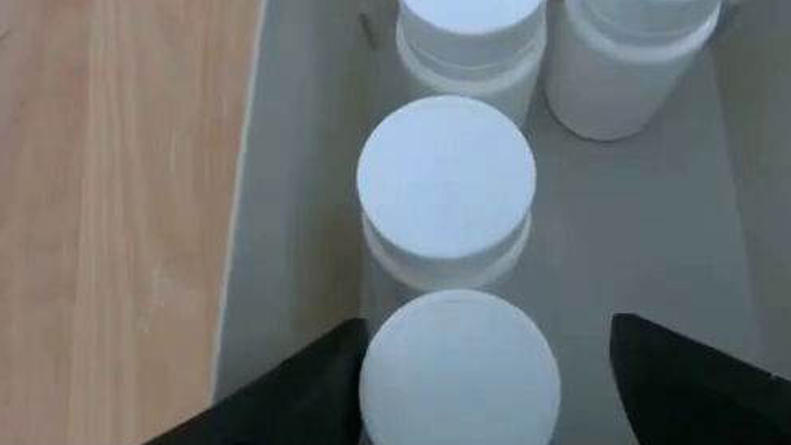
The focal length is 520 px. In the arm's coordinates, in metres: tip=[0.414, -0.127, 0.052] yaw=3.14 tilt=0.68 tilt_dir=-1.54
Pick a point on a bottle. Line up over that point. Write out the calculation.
Bottle: at (459, 379)
Spot straight below the gripper: (486, 332)
Offset right in the picture ≈ -0.006 m
Offset up in the picture ≈ -0.011 m
Picture right, in the arm's axes = (cos(yaw), sin(yaw)) = (cos(3.14), sin(3.14)) = (-1.000, 0.002)
Picture up, in the arm's axes = (-sin(yaw), cos(yaw)) = (-0.002, -1.000)
Move = offset right × picture right + offset up × picture up = -0.006 × (-1.000, 0.002) + (-0.011) × (-0.002, -1.000) = (0.006, 0.011) m
New position = tip + move = (0.414, -0.127) + (0.006, 0.011) = (0.420, -0.116) m
Distance to move = √(0.006² + 0.011²) = 0.013 m
Lined up already (within 0.02 m)? 0.013 < 0.02, so yes
